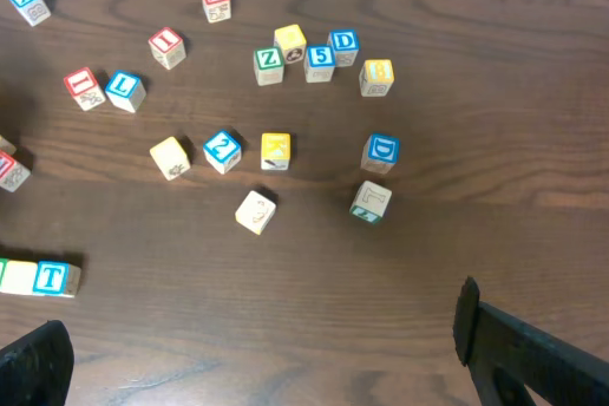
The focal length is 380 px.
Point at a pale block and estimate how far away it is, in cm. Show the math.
Pixel: (169, 155)
Edges: (161, 143), (181, 174)
Apparent size = sqrt((181 - 161)^2 + (174 - 143)^2) = 37 px
Actual size: about 3.9 cm
Distance = focal length * actual size / apparent size = 380 * 3.9 / 37 = 40.1 cm
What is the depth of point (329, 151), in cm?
44.1
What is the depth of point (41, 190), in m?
0.423
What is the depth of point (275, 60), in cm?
44.1
